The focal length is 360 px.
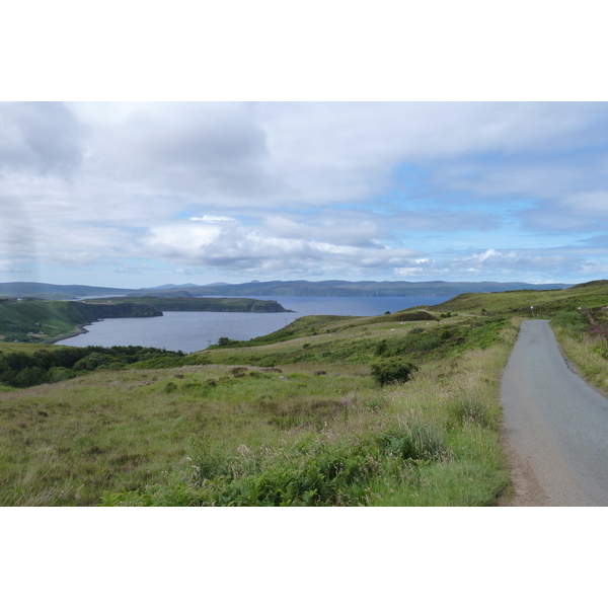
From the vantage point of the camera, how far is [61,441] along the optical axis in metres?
11.2

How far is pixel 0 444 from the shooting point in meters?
10.5

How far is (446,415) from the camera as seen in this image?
830cm

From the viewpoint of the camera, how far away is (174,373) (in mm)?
28125

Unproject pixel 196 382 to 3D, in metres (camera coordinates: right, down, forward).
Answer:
(-6.65, 4.84, 22.11)

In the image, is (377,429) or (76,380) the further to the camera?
(76,380)

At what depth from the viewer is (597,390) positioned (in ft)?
40.9

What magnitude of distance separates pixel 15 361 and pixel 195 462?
6703 centimetres

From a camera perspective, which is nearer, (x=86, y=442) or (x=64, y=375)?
(x=86, y=442)

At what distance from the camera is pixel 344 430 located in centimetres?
827

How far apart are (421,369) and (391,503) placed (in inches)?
642

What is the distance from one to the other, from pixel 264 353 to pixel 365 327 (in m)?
18.9

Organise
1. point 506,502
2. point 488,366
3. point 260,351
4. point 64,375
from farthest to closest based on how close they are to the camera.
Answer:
point 260,351
point 64,375
point 488,366
point 506,502

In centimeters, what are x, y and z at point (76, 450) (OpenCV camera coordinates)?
(-648, 417, 1023)

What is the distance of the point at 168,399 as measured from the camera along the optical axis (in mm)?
17938

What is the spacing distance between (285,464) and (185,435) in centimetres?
717

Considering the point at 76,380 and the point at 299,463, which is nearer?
the point at 299,463

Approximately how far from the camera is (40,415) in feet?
48.6

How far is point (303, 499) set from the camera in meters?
4.88

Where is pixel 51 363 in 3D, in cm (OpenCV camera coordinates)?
(-4379, 1027, 6216)

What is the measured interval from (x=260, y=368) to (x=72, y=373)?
30.3 meters

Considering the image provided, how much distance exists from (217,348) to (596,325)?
209ft

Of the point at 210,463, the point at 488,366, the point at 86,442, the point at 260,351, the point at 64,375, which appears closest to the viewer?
the point at 210,463
